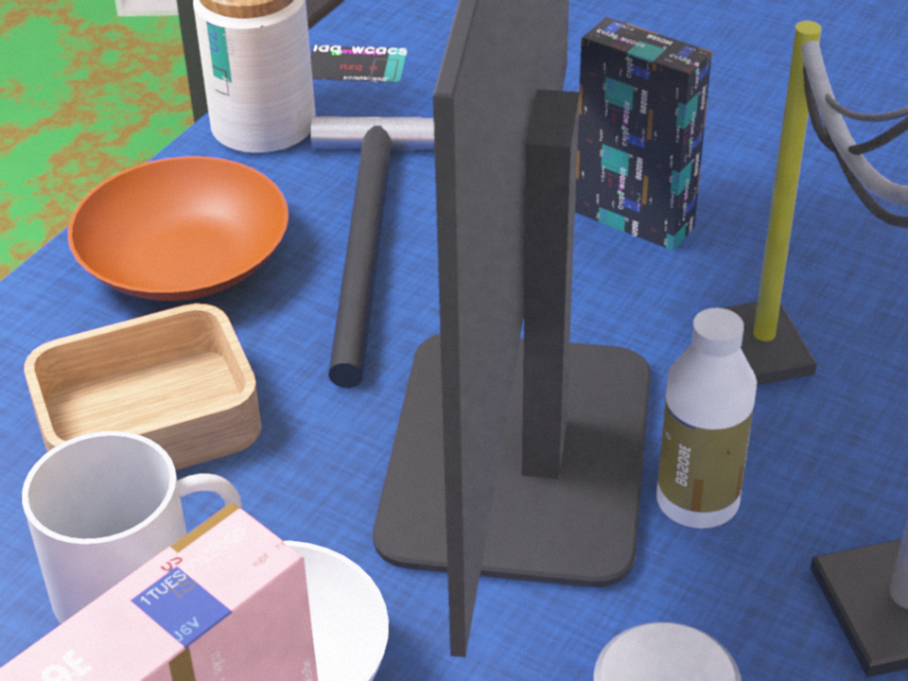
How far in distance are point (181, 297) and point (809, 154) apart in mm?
537

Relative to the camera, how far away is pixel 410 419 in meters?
1.158

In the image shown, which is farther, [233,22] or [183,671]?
[233,22]

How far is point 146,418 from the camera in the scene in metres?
1.173

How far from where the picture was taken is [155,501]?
1.067 meters

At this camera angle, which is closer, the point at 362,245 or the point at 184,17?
the point at 362,245

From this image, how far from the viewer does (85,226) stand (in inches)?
50.98

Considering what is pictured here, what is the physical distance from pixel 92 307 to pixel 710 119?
1.793ft

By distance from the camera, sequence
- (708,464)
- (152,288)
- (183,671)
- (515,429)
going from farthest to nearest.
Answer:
(152,288) > (515,429) > (708,464) > (183,671)

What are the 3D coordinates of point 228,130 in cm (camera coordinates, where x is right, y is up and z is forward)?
(-18.8, 17.5, 139.4)

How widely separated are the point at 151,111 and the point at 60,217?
317 mm

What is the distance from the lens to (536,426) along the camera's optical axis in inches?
42.66

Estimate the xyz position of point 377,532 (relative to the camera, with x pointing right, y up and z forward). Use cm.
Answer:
(-4.9, -12.4, 108.3)

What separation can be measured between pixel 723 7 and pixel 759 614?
2.358 ft

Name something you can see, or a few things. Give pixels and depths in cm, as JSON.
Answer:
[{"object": "card", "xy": [357, 63], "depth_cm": 150.7}, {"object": "monitor", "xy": [483, 305], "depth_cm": 79.3}]

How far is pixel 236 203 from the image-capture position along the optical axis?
52.50 inches

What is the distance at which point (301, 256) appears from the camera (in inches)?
51.47

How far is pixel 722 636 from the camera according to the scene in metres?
1.028
